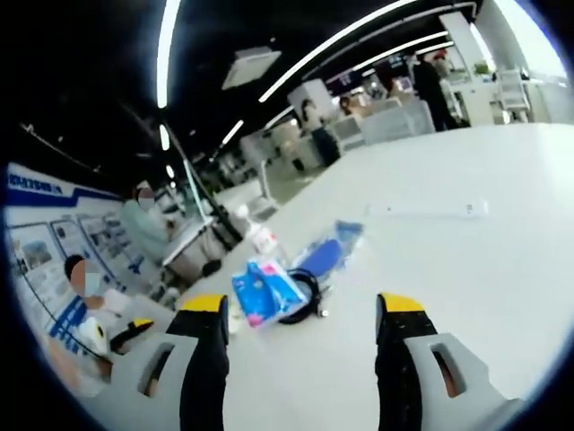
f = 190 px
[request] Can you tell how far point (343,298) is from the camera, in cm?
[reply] 28.3 centimetres.
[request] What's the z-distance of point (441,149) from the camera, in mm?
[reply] 511 millimetres.
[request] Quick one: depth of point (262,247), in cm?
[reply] 40.6 centimetres.
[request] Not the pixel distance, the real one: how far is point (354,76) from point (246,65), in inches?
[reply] 74.9 inches.
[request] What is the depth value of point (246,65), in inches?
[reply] 98.2 inches.
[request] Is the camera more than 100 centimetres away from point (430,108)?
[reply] Yes.
